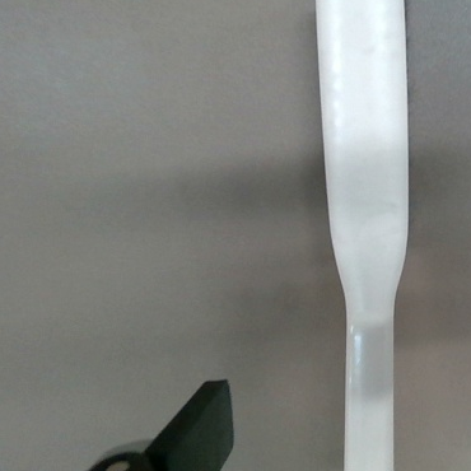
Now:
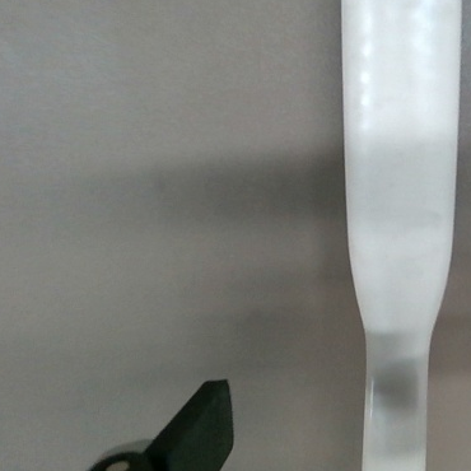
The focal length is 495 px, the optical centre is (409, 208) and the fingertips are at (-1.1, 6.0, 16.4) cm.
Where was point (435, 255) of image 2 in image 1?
[395, 236]
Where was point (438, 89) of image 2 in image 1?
[391, 112]
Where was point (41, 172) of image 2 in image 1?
[86, 180]
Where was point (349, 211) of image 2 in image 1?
[330, 205]
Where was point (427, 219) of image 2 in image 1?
[386, 208]
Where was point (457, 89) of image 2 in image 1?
[406, 111]
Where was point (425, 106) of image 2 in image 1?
[381, 124]
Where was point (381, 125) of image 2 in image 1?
[350, 139]
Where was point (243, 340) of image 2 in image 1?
[249, 315]
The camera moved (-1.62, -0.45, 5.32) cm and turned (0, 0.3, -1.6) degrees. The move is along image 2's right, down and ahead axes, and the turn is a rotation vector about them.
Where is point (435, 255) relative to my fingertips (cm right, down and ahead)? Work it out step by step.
In image 1: (395, 236)
Lens distortion: small
With the camera's turn undone = (395, 236) rotated by (0, -0.3, 1.6) degrees = (392, 236)
Shift in x = 392 - 435 = -43 px
Pixels from centre = 392 - 409 = -17 px
Depth = (focal length * move right - pixels from centre * move ahead) / shift = (495 * (-1.62) - (-17) * 5.32) / (-43) = (-801.9 - (-90.44)) / (-43) = -711.46 / (-43) = 16.5 cm
Right of the camera = (x - centre x) * depth / focal length = (435 - 409) * 16.5 / 495 = 0.9 cm
Down from the camera = (y - centre y) * depth / focal length = (255 - 208) * 16.5 / 495 = 1.6 cm
Offset = (right, down, depth) - fingertips = (0.9, 1.6, 16.5) - (-1.1, 6.0, 16.4) = (2.0, -4.4, 0.1) cm
Between the fingers? no
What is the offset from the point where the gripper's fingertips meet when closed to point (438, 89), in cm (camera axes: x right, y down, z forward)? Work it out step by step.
In image 1: (391, 112)
Lens distortion: small
With the camera's turn undone = (391, 112) rotated by (0, -0.3, 1.6) degrees = (391, 111)
Shift in x = 391 - 438 = -47 px
Pixels from centre = 391 - 409 = -18 px
Depth = (focal length * move right - pixels from centre * move ahead) / shift = (495 * (-1.62) - (-18) * 5.32) / (-47) = (-801.9 - (-95.76)) / (-47) = -706.14 / (-47) = 15.0 cm
Right of the camera = (x - centre x) * depth / focal length = (438 - 409) * 15.0 / 495 = 0.9 cm
Down from the camera = (y - centre y) * depth / focal length = (89 - 208) * 15.0 / 495 = -3.6 cm
Offset = (right, down, depth) - fingertips = (0.9, -3.6, 15.0) - (-1.1, 6.0, 16.4) = (2.0, -9.6, -1.4) cm
Between the fingers? no
